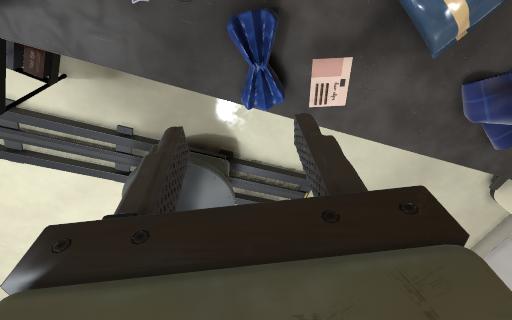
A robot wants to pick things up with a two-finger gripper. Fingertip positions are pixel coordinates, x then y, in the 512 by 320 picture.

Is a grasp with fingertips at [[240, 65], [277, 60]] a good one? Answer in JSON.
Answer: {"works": true}

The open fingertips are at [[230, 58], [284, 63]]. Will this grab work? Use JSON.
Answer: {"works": true}

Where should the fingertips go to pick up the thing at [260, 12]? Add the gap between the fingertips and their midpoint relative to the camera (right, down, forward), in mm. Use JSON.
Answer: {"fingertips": [[235, 66], [281, 57]], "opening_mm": 50, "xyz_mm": [2, -104, 288]}

